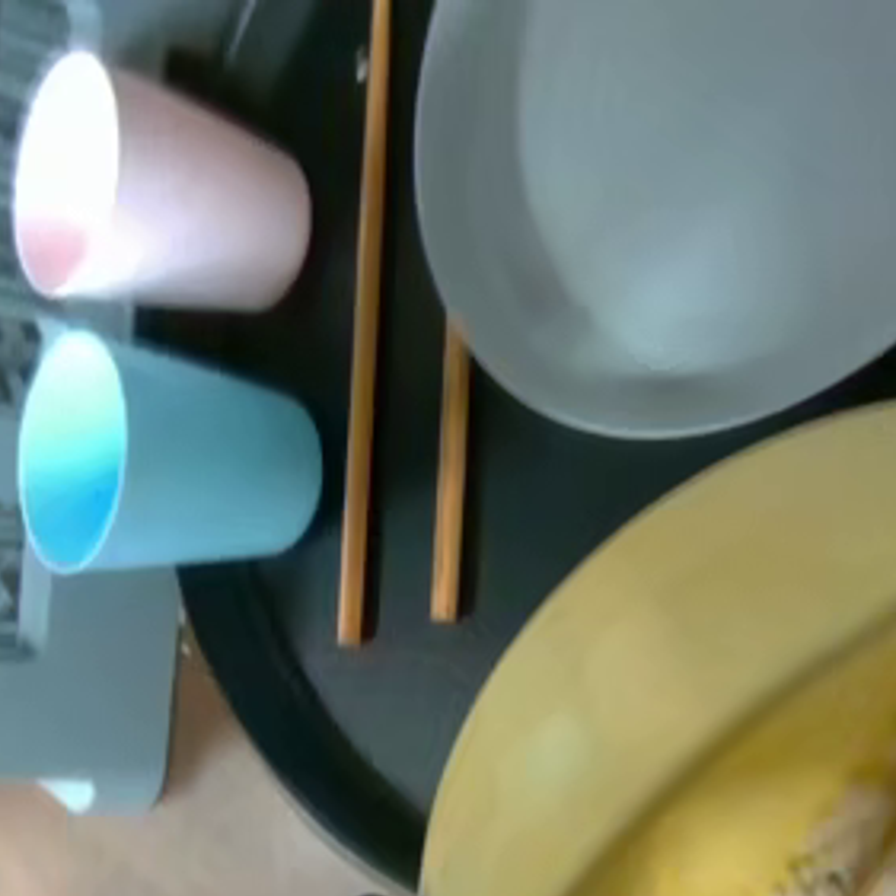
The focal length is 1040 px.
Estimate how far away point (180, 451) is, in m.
0.313
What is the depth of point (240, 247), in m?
0.350
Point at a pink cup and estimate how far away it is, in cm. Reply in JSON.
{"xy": [157, 196], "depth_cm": 32.0}
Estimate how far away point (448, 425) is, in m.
0.316
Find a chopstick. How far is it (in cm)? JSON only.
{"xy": [355, 514], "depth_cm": 34.6}
